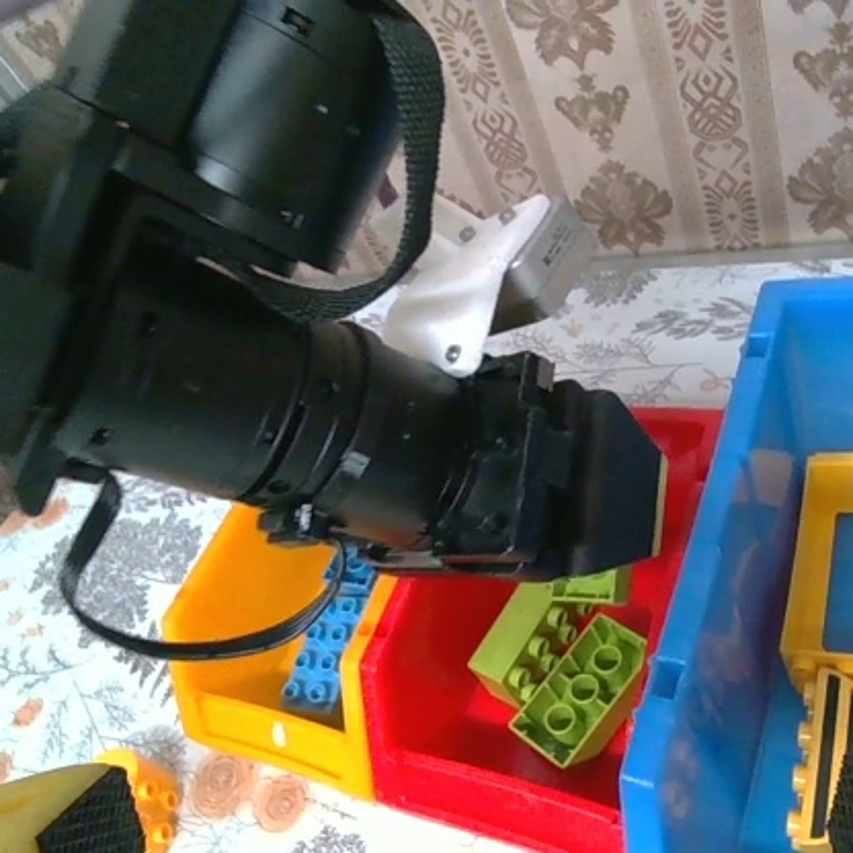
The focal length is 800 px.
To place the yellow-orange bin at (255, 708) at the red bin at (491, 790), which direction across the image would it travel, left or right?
right
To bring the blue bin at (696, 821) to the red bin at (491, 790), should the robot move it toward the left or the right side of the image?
left
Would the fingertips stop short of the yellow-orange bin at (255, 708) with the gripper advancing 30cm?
no
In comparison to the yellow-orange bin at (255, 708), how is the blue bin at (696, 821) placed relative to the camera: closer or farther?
closer
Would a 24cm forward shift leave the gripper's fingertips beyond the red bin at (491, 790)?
yes
